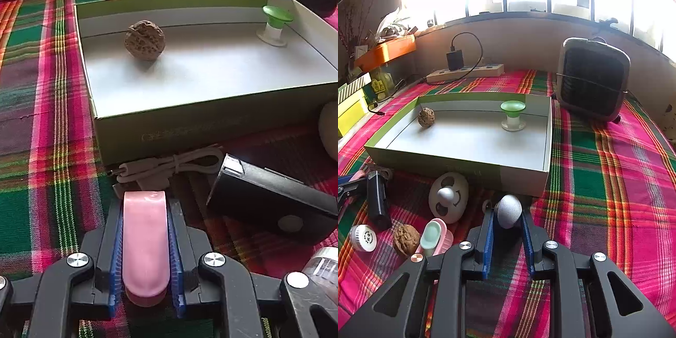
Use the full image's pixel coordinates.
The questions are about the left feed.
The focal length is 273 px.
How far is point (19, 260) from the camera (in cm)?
11.3
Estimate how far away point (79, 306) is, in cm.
6.2
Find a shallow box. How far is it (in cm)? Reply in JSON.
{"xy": [232, 99], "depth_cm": 13.2}
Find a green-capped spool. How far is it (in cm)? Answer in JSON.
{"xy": [275, 24], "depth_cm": 22.6}
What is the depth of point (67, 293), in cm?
6.2
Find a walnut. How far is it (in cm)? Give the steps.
Pixel: (144, 41)
Opposite edges: (128, 29), (162, 52)
Size in the image = √((162 - 128)² + (52 - 29)²) = 41 px
Actual size ≈ 3.1 cm
Depth = focal length · actual size / size in the image = 273 · 3.1 / 41 = 20.6 cm
